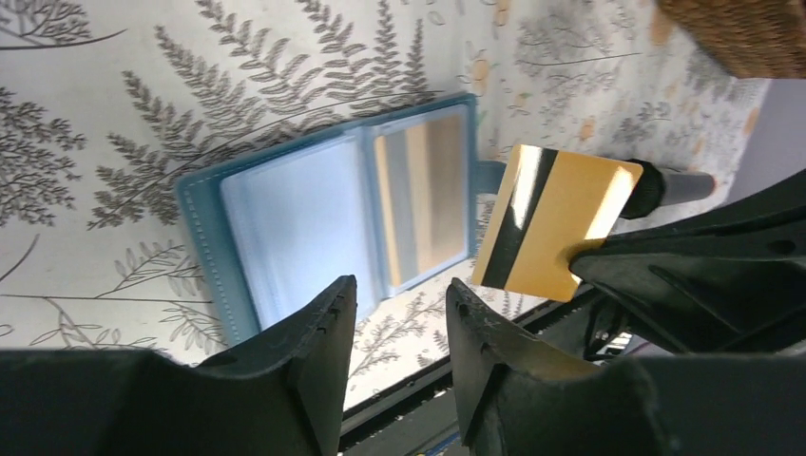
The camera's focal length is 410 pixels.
Input: Quick check: width of the tan-gold credit card seen at (566, 189)?
a. 2.1in b. 1.0in c. 4.6in
Output: a
Input: How far would I have to move to get from the small blue card holder seen at (217, 241) to the tan-gold credit card seen at (566, 189) in a straight line?
a. 5.7in b. 15.5in c. 9.4in
Output: a
